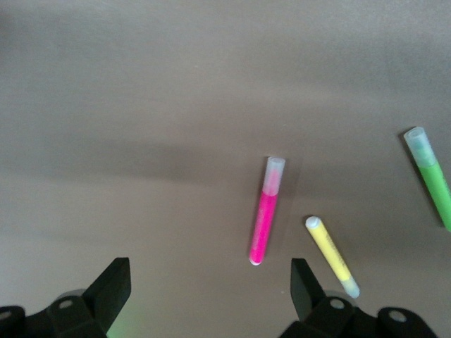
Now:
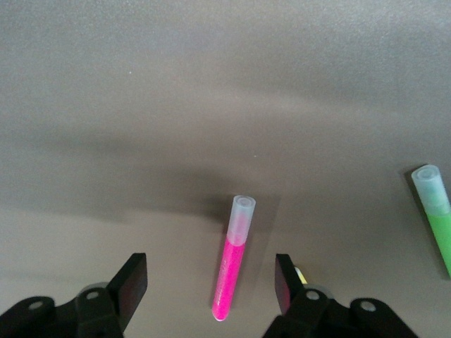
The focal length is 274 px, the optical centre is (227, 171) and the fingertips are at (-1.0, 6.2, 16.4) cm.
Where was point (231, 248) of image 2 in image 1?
[266, 198]
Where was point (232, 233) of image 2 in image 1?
[267, 186]
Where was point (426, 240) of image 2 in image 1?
[421, 190]
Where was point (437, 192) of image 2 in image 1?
[424, 148]
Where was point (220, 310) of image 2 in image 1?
[256, 255]
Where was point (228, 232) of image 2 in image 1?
[264, 185]
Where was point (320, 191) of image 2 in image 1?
[334, 152]
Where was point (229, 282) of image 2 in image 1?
[265, 227]
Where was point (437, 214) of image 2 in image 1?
[426, 165]
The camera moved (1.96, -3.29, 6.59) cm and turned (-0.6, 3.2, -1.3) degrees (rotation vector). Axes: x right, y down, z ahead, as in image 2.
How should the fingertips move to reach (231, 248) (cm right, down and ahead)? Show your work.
Match in image 1: (266, 198)
Lens distortion: small
Without the rotation = (266, 198) rotated by (0.6, -3.2, 1.3) degrees = (250, 196)
Disparity in y = 196 - 248 = -52 px
Pixels from centre = 196 - 171 = 25 px
Depth = (focal length * move down - pixels from centre * move ahead) / disparity = (274 * (-3.29) - 25 * 6.59) / (-52) = (-901.46 - 164.75) / (-52) = -1066.21 / (-52) = 20.5 cm
Right of the camera = (x - centre x) * depth / focal length = (231 - 227) * 20.5 / 274 = 0.3 cm
Down from the camera = (y - centre y) * depth / focal length = (248 - 171) * 20.5 / 274 = 5.8 cm
From the fingertips = (right, down, depth) - fingertips = (0.3, 5.8, 20.5) - (-1.0, 6.2, 16.4) = (1.3, -0.4, 4.1) cm
Would closing now pinch that exact spot? no
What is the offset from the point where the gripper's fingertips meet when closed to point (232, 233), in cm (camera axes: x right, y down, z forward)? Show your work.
Match in image 1: (267, 186)
Lens distortion: small
Without the rotation = (267, 186) rotated by (0.6, -3.2, 1.3) degrees = (251, 184)
Disparity in y = 184 - 233 = -49 px
Pixels from centre = 184 - 171 = 13 px
Depth = (focal length * move down - pixels from centre * move ahead) / disparity = (274 * (-3.29) - 13 * 6.59) / (-49) = (-901.46 - 85.67) / (-49) = -987.13 / (-49) = 20.1 cm
Right of the camera = (x - centre x) * depth / focal length = (232 - 227) * 20.1 / 274 = 0.4 cm
Down from the camera = (y - centre y) * depth / focal length = (233 - 171) * 20.1 / 274 = 4.5 cm
From the fingertips = (right, down, depth) - fingertips = (0.4, 4.5, 20.1) - (-1.0, 6.2, 16.4) = (1.4, -1.7, 3.7) cm
Would closing now pinch that exact spot? no
